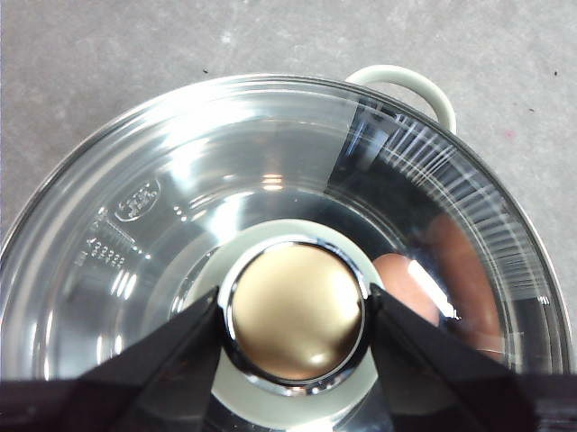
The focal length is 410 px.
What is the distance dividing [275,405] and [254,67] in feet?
1.021

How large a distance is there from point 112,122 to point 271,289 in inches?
4.95

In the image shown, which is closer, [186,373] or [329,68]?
[186,373]

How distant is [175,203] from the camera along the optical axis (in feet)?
0.721

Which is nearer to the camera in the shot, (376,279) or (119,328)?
(376,279)

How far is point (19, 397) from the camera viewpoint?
5.4 centimetres

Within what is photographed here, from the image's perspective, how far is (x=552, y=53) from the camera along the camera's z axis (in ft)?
1.309

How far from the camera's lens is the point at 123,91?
35.1 cm

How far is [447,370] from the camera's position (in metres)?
0.081

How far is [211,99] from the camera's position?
0.664 ft

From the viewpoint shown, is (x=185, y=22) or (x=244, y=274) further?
(x=185, y=22)

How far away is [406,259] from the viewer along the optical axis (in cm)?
25.0

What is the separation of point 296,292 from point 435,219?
137 mm

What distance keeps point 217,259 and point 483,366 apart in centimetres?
9.4

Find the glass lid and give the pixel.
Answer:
[226, 153]

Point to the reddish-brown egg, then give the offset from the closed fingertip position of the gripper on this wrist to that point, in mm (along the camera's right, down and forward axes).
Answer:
(398, 282), offset (61, 12, 109)

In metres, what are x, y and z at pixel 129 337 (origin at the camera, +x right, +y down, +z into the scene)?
(-0.090, 0.066, 0.224)

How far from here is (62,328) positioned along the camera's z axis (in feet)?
0.594

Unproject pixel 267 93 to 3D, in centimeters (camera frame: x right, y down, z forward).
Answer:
(-1.4, -6.3, 20.8)
